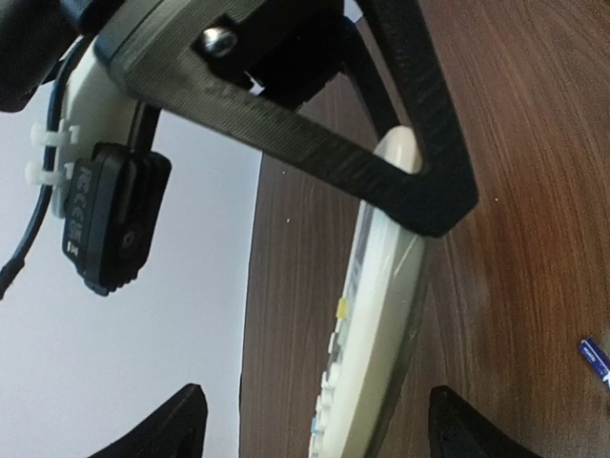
Is the white remote control at <379, 304> less than 2.2 in from the gripper's fingertips? Answer: yep
